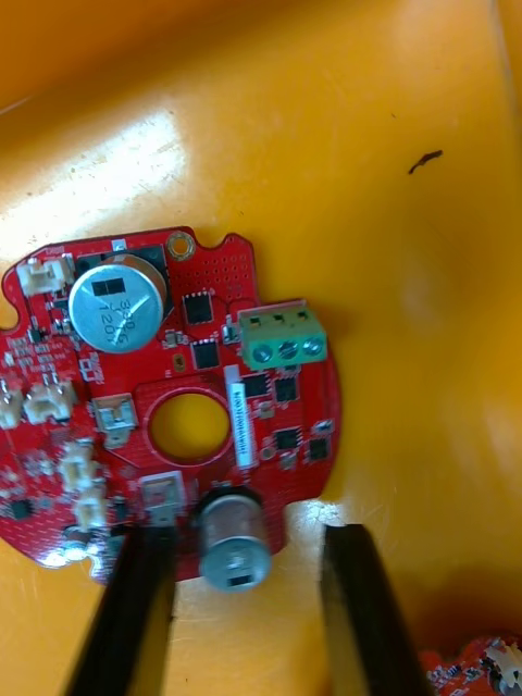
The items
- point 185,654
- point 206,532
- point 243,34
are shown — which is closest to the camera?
point 243,34

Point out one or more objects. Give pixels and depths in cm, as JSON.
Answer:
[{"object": "round red circuit board", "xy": [196, 402], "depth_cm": 10.5}]

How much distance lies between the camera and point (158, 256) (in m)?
0.09

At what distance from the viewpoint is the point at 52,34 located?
79 mm

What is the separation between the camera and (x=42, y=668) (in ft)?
0.45

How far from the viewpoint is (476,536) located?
117 millimetres

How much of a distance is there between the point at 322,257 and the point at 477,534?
0.292 ft

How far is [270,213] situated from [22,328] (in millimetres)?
59

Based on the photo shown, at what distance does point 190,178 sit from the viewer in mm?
91

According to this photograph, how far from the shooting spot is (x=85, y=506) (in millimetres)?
105

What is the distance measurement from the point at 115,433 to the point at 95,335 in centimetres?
3.5

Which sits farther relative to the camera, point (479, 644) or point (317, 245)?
point (479, 644)

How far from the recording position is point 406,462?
11.1 cm

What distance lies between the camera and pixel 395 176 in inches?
3.56

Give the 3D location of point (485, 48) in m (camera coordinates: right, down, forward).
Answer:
(0.046, -0.057, 0.083)

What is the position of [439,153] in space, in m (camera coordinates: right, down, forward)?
(0.040, -0.038, 0.089)

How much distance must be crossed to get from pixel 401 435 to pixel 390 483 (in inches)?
0.57

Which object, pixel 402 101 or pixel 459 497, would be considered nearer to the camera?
pixel 402 101
